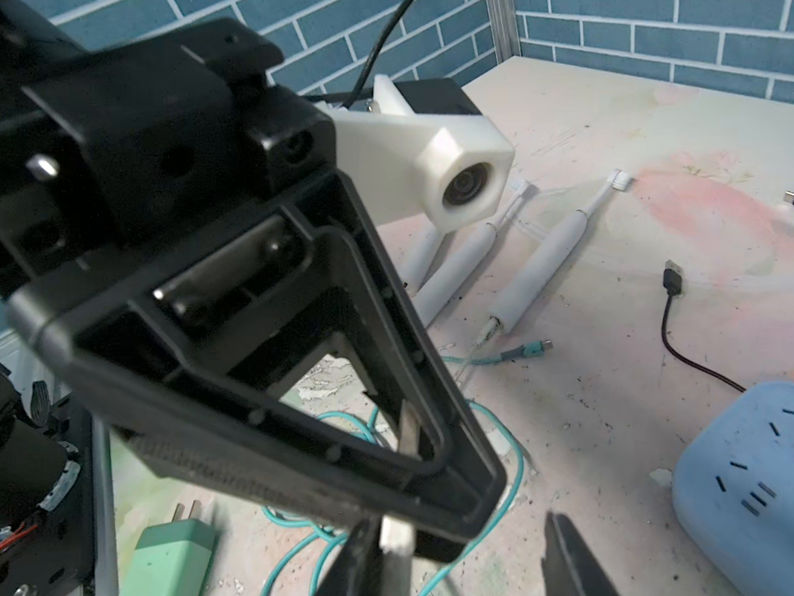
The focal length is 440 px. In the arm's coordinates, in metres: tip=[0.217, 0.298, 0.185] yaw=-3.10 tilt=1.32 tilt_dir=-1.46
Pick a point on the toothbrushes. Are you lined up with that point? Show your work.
Toothbrushes: at (545, 253)
Spot straight below the gripper: (454, 534)
Offset right in the image ≈ 0.043 m
Offset up in the image ≈ 0.274 m
Image right, in the arm's axes = (cos(yaw), sin(yaw)) = (cos(-3.10), sin(-3.10)) = (-0.999, -0.042)
Image up, in the arm's axes = (-sin(yaw), cos(yaw)) = (0.042, -0.999)
Move = offset right × image right + offset up × image up = 0.043 × (-0.999, -0.042) + 0.274 × (0.042, -0.999) = (-0.031, -0.276) m
Goal = tip + move = (0.217, 0.298) + (-0.031, -0.276) = (0.186, 0.022) m
Distance to move = √((-0.031)² + (-0.276)²) = 0.278 m
Lined up (within 0.02 m)? 0.278 ≥ 0.02, so no
